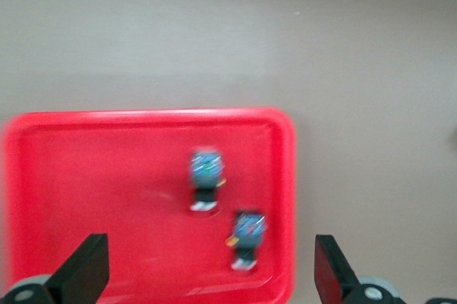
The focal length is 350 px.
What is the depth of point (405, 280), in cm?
50.4
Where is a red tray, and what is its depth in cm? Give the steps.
Location: (88, 179)
Edge pixels: (2, 219), (295, 213)
Apparent span = √((295 − 2)² + (219 − 213)²) = 293 px
True span ≈ 33.1 cm
Distance from the camera = focal length × true span / apparent span = 350 × 33.1 / 293 = 39.5 cm
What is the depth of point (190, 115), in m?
0.41
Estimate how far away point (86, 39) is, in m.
0.41
